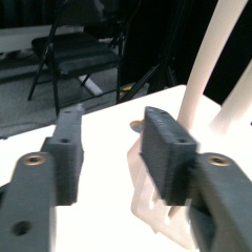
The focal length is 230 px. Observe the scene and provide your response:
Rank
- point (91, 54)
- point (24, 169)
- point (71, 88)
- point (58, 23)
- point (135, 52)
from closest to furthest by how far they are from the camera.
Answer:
point (24, 169) < point (58, 23) < point (91, 54) < point (135, 52) < point (71, 88)

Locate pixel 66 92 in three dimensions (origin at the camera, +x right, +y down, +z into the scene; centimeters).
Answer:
(-44.4, -24.7, 166.2)

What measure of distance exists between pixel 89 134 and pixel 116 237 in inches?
8.16

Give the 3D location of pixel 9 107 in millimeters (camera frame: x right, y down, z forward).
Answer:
(-760, -121, 1412)

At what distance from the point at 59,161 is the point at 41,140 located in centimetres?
35.9

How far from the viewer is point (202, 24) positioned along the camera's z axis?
54.25 inches

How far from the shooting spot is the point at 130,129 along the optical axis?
485mm

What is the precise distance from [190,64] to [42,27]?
1015mm

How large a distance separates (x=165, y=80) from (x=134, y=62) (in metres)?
0.246

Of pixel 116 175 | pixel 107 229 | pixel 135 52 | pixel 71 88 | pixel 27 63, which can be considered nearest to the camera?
pixel 107 229

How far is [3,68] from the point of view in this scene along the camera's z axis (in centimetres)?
174.7

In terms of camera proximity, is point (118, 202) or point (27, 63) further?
point (27, 63)

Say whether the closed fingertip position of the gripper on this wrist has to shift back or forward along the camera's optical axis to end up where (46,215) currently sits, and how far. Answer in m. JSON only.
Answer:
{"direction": "back", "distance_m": 0.062}

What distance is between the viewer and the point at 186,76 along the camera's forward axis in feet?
5.149

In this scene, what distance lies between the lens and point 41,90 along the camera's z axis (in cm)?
161.4

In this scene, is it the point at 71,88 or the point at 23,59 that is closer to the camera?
the point at 71,88

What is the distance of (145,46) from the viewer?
1.529m

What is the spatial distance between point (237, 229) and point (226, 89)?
1.452 meters

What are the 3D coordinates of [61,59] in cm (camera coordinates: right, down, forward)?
(-32.2, -33.2, 110.4)

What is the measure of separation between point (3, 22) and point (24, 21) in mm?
158

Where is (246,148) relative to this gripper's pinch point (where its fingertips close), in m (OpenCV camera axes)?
(0.253, 0.045, 0.398)

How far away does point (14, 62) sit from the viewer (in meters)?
1.852

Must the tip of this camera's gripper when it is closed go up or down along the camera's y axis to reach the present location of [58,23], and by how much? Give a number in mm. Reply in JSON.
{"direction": "up", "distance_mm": 433}

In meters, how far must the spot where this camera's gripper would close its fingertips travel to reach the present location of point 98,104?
1.543

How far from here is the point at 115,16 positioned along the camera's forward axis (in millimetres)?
1121

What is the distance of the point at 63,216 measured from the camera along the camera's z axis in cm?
31.2

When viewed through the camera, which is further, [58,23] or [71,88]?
[71,88]
